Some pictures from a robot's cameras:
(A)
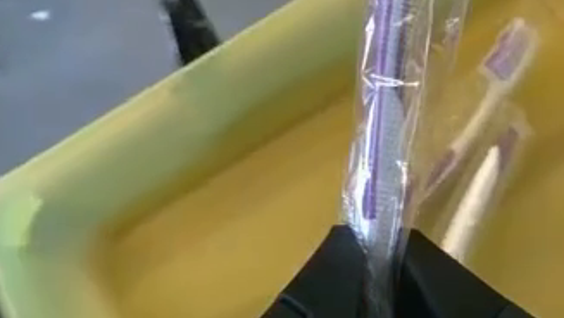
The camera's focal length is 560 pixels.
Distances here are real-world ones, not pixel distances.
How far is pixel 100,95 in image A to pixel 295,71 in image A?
distance from pixel 100,95 in image A to pixel 295,71 in image A is roughly 118.4 centimetres
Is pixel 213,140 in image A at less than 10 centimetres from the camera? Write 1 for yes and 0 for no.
0
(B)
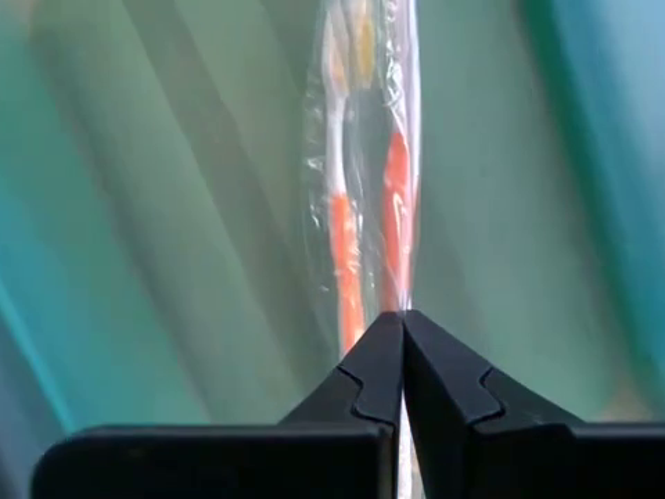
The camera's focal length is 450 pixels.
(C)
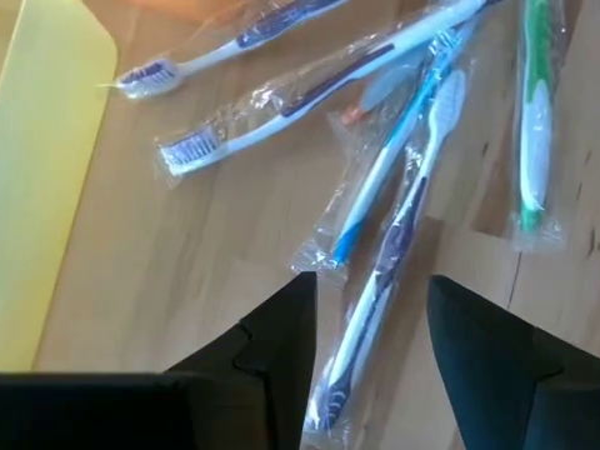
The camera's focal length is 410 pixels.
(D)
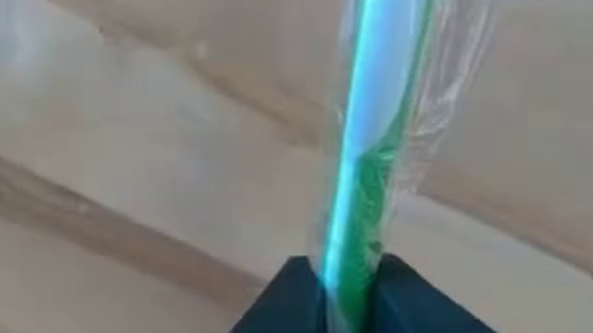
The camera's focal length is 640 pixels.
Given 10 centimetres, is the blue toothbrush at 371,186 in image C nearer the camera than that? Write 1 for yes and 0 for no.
0
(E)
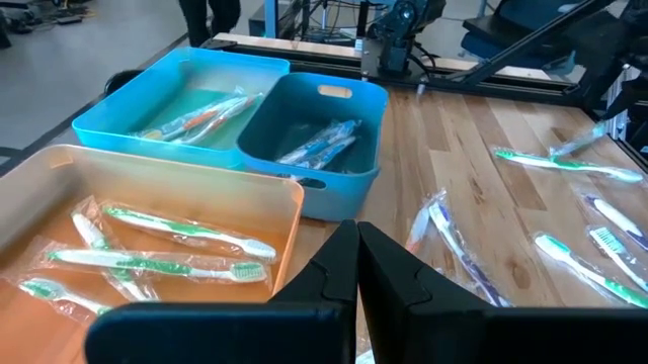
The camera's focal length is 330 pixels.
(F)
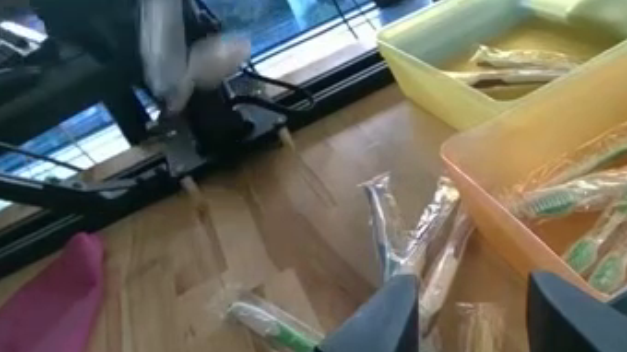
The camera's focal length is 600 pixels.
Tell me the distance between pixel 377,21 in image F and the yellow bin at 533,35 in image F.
Between pixel 377,21 in image F and the yellow bin at 533,35 in image F, the distance is 297.2 centimetres.
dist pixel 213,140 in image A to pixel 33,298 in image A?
The direct distance between pixel 213,140 in image A and pixel 33,298 in image A works out to 8.8 centimetres.
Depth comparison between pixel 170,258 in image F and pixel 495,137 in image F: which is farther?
Ranking pixel 170,258 in image F and pixel 495,137 in image F by depth, the farther comes out as pixel 170,258 in image F.
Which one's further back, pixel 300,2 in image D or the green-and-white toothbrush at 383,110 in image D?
Between pixel 300,2 in image D and the green-and-white toothbrush at 383,110 in image D, the greater distance from the camera belongs to pixel 300,2 in image D.
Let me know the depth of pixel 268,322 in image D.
The camera is separated from pixel 268,322 in image D by 7.8 centimetres.
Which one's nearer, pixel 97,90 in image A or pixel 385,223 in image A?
Comparing how far pixel 97,90 in image A and pixel 385,223 in image A are from the camera, the nearer is pixel 385,223 in image A.
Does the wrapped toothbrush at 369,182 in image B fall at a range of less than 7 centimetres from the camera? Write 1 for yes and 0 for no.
0
